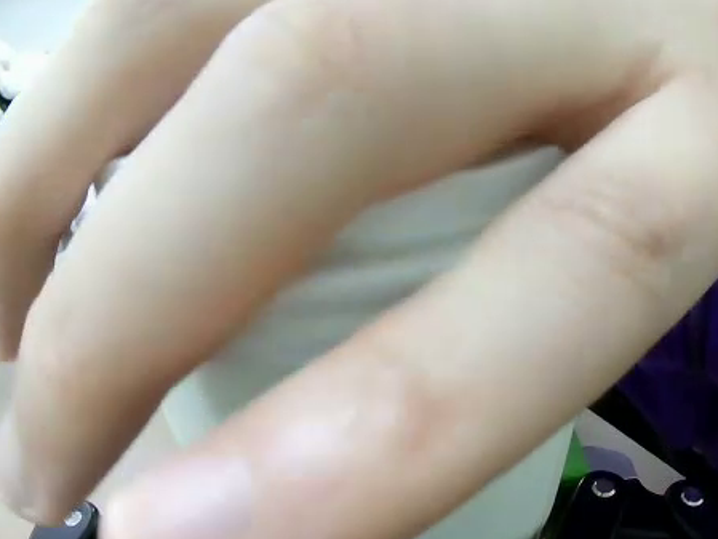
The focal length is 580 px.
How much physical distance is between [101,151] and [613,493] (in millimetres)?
102

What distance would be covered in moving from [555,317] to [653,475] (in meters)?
0.244

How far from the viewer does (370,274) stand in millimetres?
66

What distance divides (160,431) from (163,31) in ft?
1.106

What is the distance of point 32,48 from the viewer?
4.861 meters

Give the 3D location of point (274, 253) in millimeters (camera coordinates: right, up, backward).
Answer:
(-8, 2, -56)

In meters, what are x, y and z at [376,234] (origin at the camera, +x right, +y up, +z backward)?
(0.002, 0.004, -0.065)

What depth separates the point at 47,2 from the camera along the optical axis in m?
4.782

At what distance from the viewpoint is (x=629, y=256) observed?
0.051 metres

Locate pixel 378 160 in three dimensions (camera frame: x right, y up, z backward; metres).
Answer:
(0.002, 0.011, -0.056)

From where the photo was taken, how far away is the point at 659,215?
5.1 centimetres

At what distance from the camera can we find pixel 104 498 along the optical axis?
0.305 m

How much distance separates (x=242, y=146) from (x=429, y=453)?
0.032 metres

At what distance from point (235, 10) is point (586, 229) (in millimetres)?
50

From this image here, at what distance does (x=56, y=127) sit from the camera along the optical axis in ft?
0.230

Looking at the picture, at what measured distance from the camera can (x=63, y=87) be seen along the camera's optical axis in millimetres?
69

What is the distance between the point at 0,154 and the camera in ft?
0.235
